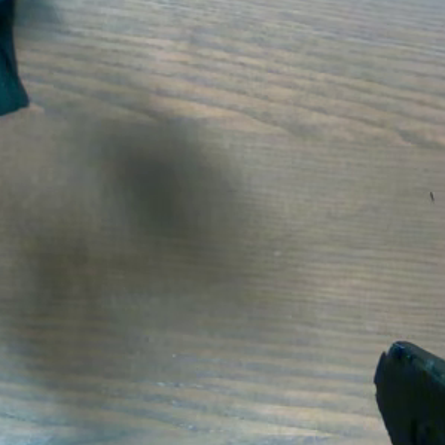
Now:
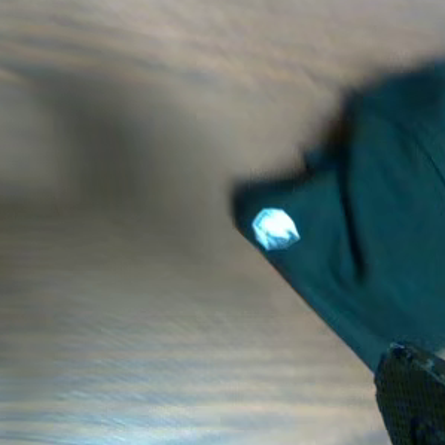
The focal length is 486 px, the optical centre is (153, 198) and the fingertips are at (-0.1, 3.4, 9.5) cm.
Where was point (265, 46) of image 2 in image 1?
[361, 108]
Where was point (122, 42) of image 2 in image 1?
[239, 98]
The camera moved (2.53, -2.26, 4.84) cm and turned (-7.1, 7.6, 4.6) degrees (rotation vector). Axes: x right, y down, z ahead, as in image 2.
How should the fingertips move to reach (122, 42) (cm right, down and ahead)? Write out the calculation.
Match in image 1: (239, 98)
Lens distortion: small
Corrected for the turn = (239, 98) rotated by (7.1, -7.6, -4.6) degrees = (165, 31)
Disparity in x = 165 − 122 = 43 px
Pixels from centre = 165 − 153 = 12 px
Depth = (focal length × move right − pixels from centre × move ahead) / disparity = (486 × 2.53 − 12 × 4.84) / 43 = (1229.58 − 58.08) / 43 = 1171.5 / 43 = 27.2 cm
Right of the camera = (x − centre x) × depth / focal length = (122 − 153) × 27.2 / 486 = -1.7 cm
Down from the camera = (y − centre y) × depth / focal length = (42 − 198) × 27.2 / 486 = -8.7 cm
Offset = (right, down, depth) − fingertips = (-1.7, -8.7, 27.2) − (-0.1, 3.4, 9.5) = (-1.6, -12.1, 17.7) cm
Is that point where the fingertips would close? no
